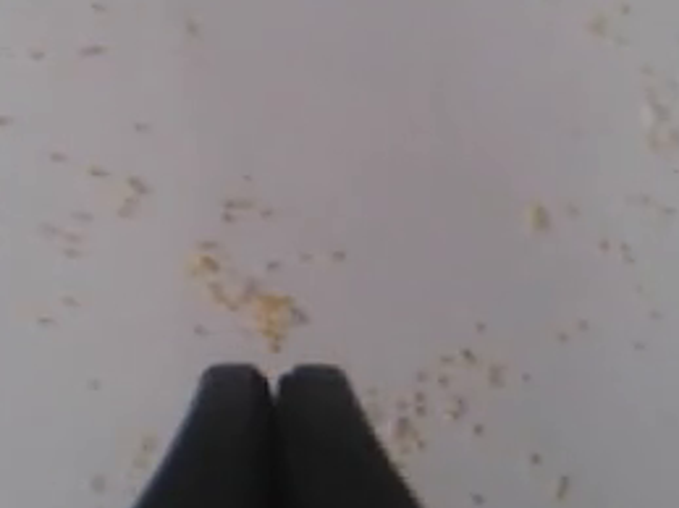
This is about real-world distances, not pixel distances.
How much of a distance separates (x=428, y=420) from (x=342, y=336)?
0.024 meters

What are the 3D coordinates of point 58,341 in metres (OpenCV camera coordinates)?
(-0.046, 0.014, 0.213)

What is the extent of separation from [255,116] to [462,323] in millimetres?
56

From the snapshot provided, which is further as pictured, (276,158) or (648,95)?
(648,95)

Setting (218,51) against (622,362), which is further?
(622,362)

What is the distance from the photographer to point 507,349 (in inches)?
9.79

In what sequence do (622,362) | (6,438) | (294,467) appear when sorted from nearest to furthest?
(294,467) < (6,438) < (622,362)

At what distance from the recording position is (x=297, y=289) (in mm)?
230

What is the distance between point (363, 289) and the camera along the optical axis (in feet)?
0.773

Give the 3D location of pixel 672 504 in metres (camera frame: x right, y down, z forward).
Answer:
(0.065, 0.048, 0.265)

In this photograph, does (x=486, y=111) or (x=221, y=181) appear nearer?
(x=221, y=181)

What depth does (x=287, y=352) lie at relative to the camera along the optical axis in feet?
0.755

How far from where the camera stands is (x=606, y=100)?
10.04 inches

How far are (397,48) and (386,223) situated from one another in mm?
32

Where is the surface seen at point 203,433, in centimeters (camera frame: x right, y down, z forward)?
(-1.1, 1.4, 10.2)

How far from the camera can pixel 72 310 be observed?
21.3cm

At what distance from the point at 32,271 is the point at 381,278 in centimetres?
6.4

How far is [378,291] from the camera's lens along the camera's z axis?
0.778 ft

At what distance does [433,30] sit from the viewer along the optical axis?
0.782ft

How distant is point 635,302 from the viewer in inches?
10.22

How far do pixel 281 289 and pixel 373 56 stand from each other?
0.046 metres

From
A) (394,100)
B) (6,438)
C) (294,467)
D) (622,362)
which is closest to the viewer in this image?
(294,467)

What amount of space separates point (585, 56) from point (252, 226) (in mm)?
76
